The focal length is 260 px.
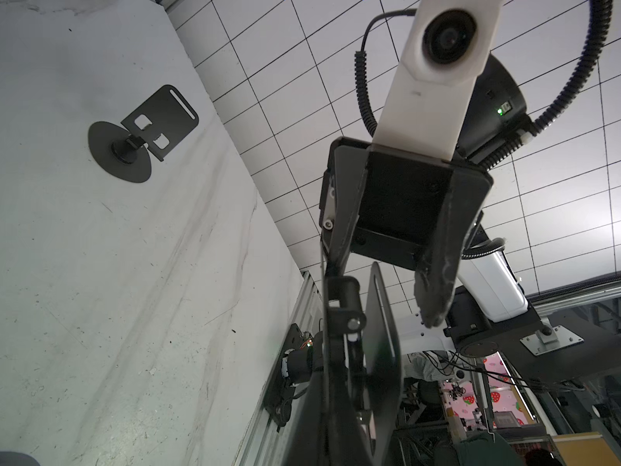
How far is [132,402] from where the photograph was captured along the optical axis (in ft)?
0.97

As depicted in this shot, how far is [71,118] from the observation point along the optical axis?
1.103 feet

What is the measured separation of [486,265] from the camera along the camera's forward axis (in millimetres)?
301

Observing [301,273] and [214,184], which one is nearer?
[214,184]

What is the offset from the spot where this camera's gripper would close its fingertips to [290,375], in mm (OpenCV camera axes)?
(-43, 224, 443)

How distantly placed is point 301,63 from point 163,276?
0.52 metres

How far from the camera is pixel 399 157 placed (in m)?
0.15

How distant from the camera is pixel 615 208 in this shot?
0.58 meters

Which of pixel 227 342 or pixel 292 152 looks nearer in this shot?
pixel 227 342

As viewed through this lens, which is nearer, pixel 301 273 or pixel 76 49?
pixel 76 49

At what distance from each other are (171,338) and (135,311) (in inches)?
2.38

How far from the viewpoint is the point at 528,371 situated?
2.006 feet

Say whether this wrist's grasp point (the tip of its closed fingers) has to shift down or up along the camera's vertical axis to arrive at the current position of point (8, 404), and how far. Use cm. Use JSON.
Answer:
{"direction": "down", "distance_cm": 8.0}

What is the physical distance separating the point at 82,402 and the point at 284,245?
1.725 ft

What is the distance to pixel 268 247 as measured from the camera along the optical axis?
669 mm

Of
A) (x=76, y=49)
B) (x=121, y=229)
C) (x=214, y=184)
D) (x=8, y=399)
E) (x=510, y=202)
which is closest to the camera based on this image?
(x=8, y=399)

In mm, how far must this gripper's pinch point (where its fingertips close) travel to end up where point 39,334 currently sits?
298

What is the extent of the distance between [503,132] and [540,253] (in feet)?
2.09

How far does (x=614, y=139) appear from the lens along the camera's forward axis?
533mm

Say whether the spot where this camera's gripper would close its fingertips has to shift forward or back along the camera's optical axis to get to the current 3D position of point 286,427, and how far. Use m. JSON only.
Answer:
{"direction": "back", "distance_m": 0.030}

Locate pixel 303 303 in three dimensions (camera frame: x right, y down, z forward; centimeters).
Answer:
(-1.7, 18.4, 73.0)

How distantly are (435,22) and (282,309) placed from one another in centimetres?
59.7

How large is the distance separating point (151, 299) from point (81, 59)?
0.33m

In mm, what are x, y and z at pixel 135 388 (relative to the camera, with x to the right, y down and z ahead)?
(-199, 167, 303)

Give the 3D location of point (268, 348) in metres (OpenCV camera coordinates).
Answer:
(-0.086, 0.224, 0.540)

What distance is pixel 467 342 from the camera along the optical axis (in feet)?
1.29

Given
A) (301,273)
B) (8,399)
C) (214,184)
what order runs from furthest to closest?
(301,273)
(214,184)
(8,399)
